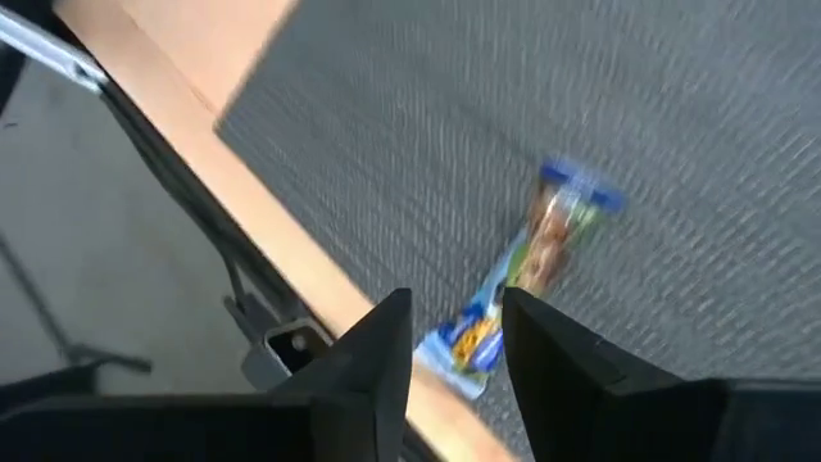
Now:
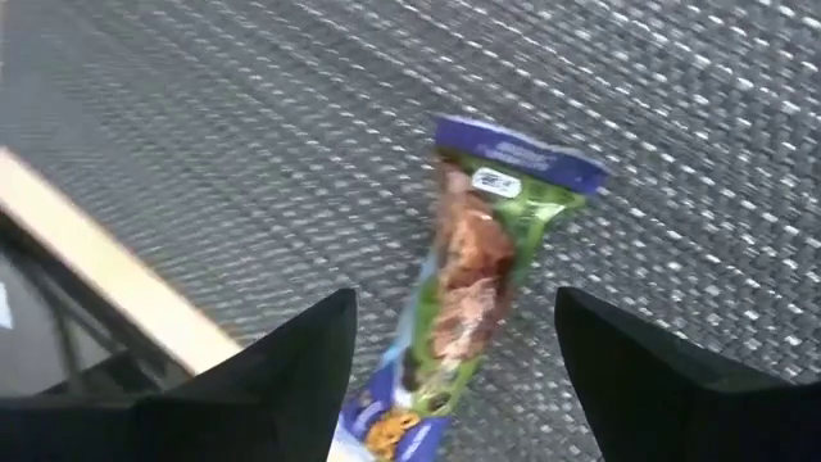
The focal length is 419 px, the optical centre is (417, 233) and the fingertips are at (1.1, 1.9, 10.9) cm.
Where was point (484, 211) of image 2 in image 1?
[560, 210]
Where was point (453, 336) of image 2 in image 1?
[531, 274]
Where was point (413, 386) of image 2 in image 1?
[499, 303]
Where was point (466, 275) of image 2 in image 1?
[544, 241]
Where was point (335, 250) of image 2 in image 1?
[443, 222]
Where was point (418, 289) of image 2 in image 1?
[516, 244]
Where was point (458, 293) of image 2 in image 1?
[539, 250]
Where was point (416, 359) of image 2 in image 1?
[506, 286]
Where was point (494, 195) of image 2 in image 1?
[566, 204]
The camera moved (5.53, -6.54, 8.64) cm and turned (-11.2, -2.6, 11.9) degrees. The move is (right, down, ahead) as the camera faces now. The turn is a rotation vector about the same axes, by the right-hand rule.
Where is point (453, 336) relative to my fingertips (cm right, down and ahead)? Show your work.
Match in image 1: (531, 274)
Lens distortion: small
With the camera's turn undone = (531, 274) rotated by (11.2, 2.6, -11.9) degrees = (550, 165)
Parallax in y = 165 - 336 = -171 px
Pixels from centre = 165 - 233 = -68 px
Depth = (focal length * move down - pixels from centre * move ahead) / parallax = (419 * (-6.54) - (-68) * 8.64) / (-171) = (-2740.26 - (-587.52)) / (-171) = -2152.74 / (-171) = 12.6 cm
Right of the camera = (x - centre x) * depth / focal length = (453 - 417) * 12.6 / 419 = 1.1 cm
Down from the camera = (y - centre y) * depth / focal length = (336 - 233) * 12.6 / 419 = 3.1 cm
From the fingertips = (right, down, depth) - fingertips = (1.1, 3.1, 12.6) - (1.1, 1.9, 10.9) = (0.0, 1.2, 1.7) cm
If I closed now, would that point be between the fingertips? maybe
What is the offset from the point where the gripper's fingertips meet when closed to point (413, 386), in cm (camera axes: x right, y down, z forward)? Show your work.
Match in image 1: (499, 303)
Lens distortion: small
With the camera's turn undone = (499, 303) rotated by (11.2, 2.6, -11.9) degrees = (522, 201)
Parallax in y = 201 - 386 = -185 px
Pixels from centre = 201 - 233 = -32 px
Depth = (focal length * move down - pixels from centre * move ahead) / parallax = (419 * (-6.54) - (-32) * 8.64) / (-185) = (-2740.26 - (-276.48)) / (-185) = -2463.78 / (-185) = 13.3 cm
Right of the camera = (x - centre x) * depth / focal length = (413 - 417) * 13.3 / 419 = -0.1 cm
Down from the camera = (y - centre y) * depth / focal length = (386 - 233) * 13.3 / 419 = 4.9 cm
From the fingertips = (right, down, depth) - fingertips = (-0.1, 4.9, 13.3) - (1.1, 1.9, 10.9) = (-1.2, 3.0, 2.4) cm
If I closed now, would that point be between the fingertips? no
